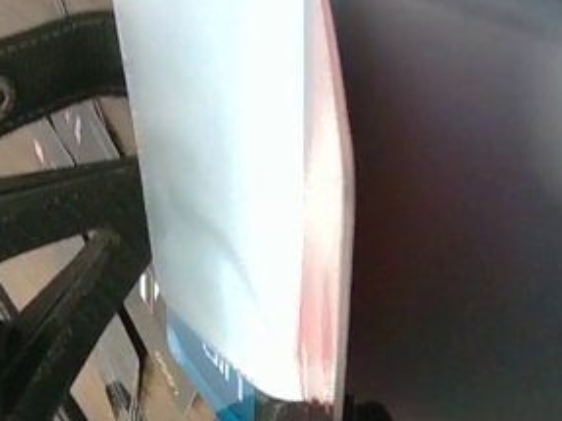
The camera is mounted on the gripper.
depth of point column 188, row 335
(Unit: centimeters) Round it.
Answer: 21 centimeters
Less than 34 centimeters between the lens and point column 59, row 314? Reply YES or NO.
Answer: YES
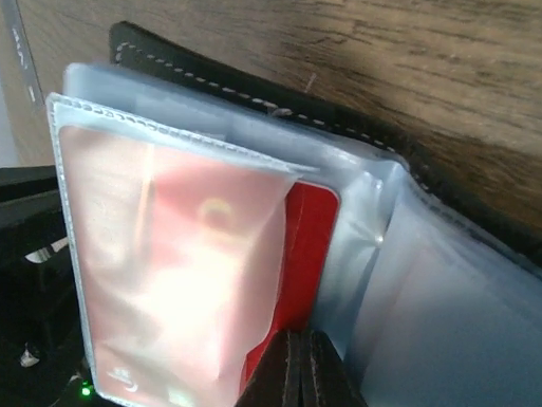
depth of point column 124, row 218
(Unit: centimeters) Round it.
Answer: 9 centimeters
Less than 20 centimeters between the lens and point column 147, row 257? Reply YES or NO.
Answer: YES
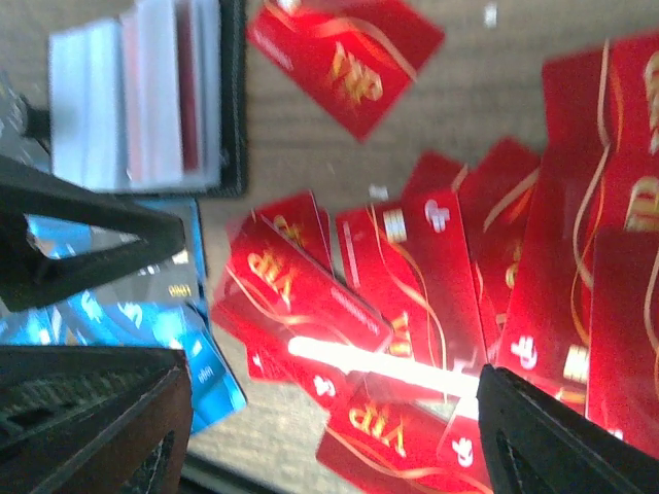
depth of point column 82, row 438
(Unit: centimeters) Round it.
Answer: 6 centimeters
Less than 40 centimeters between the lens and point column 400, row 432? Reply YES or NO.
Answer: YES
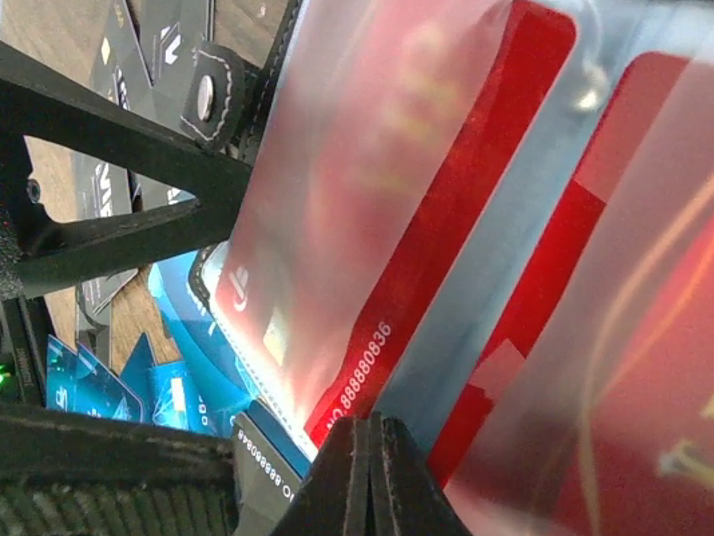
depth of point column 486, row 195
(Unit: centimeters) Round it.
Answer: 7 centimeters
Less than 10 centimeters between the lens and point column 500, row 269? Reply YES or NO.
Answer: YES
